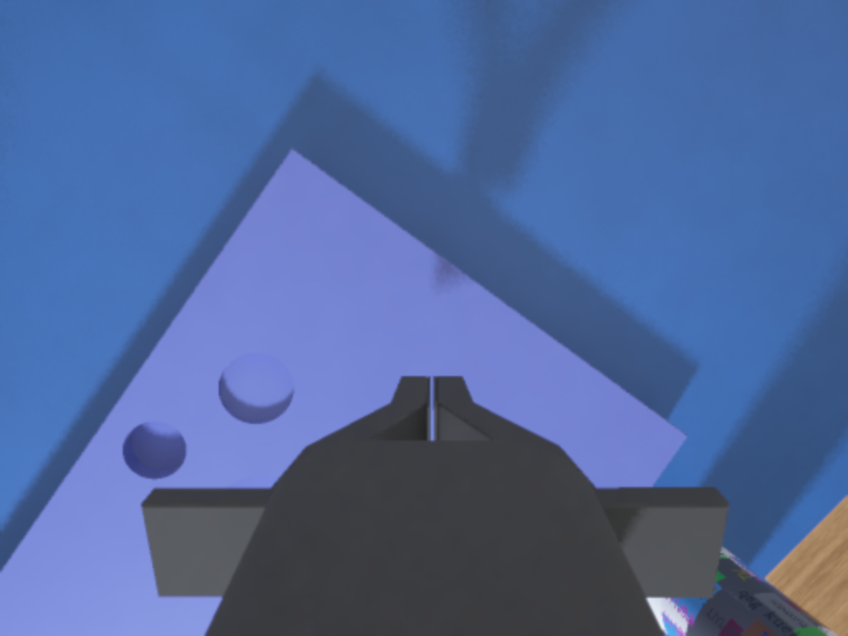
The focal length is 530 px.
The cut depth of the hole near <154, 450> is 8 mm.
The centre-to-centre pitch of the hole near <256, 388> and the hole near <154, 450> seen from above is 40 mm.
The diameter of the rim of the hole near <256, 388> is 26 mm.
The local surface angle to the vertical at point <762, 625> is 0°.
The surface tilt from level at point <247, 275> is 0°.
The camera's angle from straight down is 11°.
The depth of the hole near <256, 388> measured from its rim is 3 mm.
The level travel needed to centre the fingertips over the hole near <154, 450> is 95 mm.
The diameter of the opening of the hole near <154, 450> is 21 mm.
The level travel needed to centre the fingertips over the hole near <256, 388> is 58 mm.
